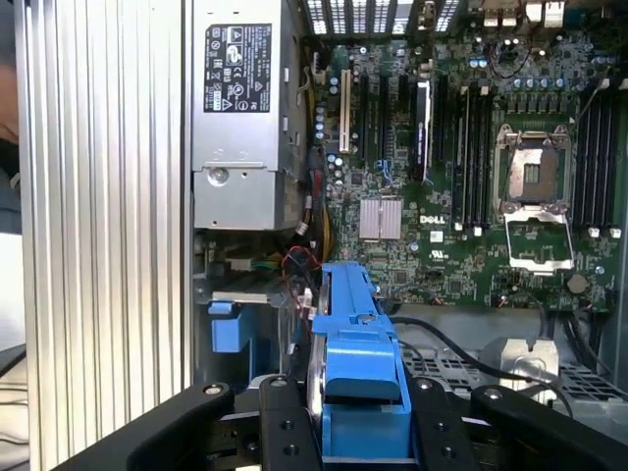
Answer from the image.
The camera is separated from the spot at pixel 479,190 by 41.5 cm.
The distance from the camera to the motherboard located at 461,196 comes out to 41.6 cm.
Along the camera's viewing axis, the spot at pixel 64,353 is 50.2 cm out.
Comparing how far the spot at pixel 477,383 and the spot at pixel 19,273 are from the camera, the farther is the spot at pixel 19,273.
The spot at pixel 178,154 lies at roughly 47.5 cm from the camera.
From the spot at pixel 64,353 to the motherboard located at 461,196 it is 52.9 cm.
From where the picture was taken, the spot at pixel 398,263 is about 43.2 cm away.
